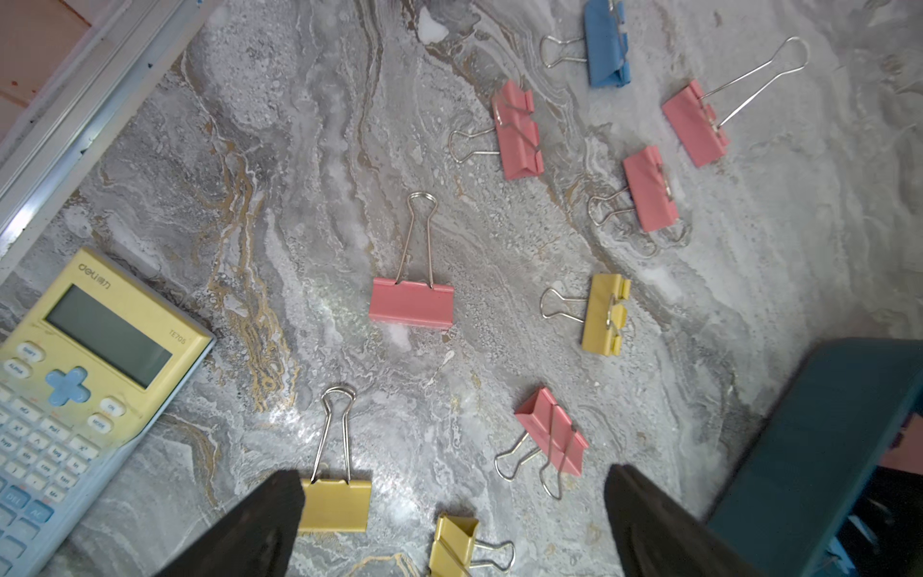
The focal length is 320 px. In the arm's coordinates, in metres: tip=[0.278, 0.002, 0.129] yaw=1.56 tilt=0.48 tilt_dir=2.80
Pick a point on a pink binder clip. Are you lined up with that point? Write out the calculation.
Pink binder clip: pixel (405, 303)
Spot straight below the gripper: (423, 375)
Error right in the picture: about -0.011 m
Error up in the picture: about 0.045 m
Picture right, in the arm's axes = (cos(yaw), sin(yaw)) = (cos(1.56), sin(1.56)) = (0.011, 1.000)
Picture up, in the arm's axes = (-sin(yaw), cos(yaw)) = (-1.000, 0.011)
Move = error right * picture right + error up * picture up = -0.011 * (0.011, 1.000) + 0.045 * (-1.000, 0.011) = (-0.045, -0.011) m
Target = tip + move = (0.278, 0.002) + (-0.045, -0.011) = (0.233, -0.009) m
Length of the move = sqrt((-0.045)^2 + (-0.011)^2) = 0.046 m
Lined up (within 0.02 m)? 0.046 >= 0.02, so no
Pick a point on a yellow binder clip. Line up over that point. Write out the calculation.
Yellow binder clip: pixel (338, 499)
Spot straight below the gripper: (423, 375)
Error right in the picture: about -0.052 m
Error up in the picture: about -0.066 m
Picture right, in the arm's axes = (cos(yaw), sin(yaw)) = (cos(1.56), sin(1.56)) = (0.011, 1.000)
Picture up, in the arm's axes = (-sin(yaw), cos(yaw)) = (-1.000, 0.011)
Move = error right * picture right + error up * picture up = -0.052 * (0.011, 1.000) + (-0.066) * (-1.000, 0.011) = (0.065, -0.053) m
Target = tip + move = (0.278, 0.002) + (0.065, -0.053) = (0.343, -0.051) m
Length of the move = sqrt(0.065^2 + (-0.053)^2) = 0.084 m
Lined up to begin with (within 0.02 m)? 0.084 >= 0.02, so no
